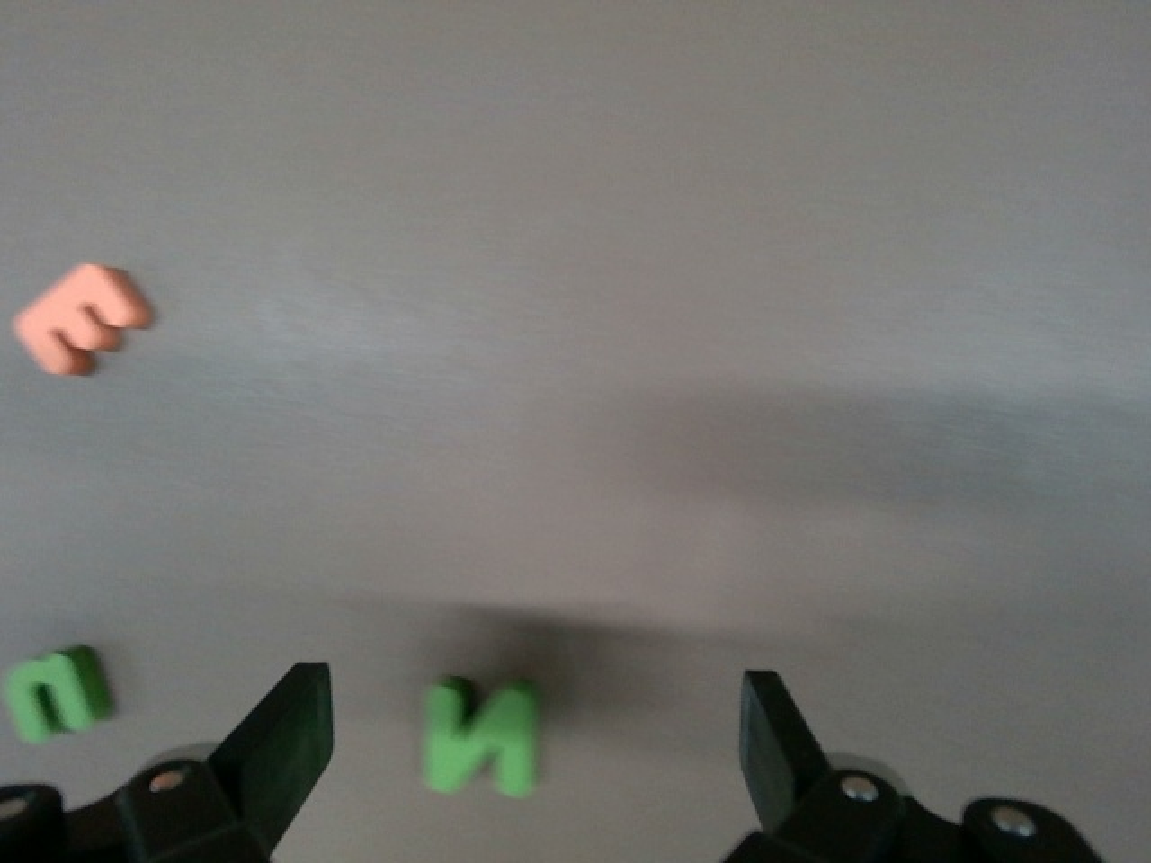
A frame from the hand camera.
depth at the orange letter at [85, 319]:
200 millimeters
